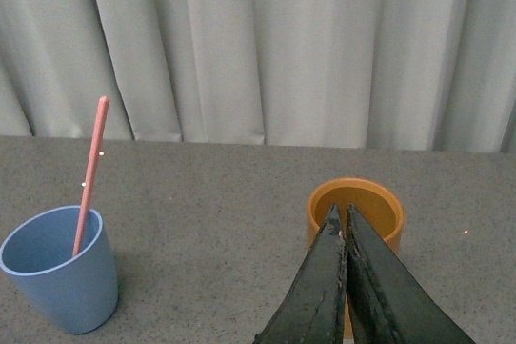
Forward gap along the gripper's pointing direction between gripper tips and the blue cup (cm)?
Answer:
12.8 cm from the fingertips.
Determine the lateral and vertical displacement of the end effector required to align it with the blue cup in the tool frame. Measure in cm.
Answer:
Just 20.2 cm left and 20.6 cm down.
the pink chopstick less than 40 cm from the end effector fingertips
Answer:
Yes
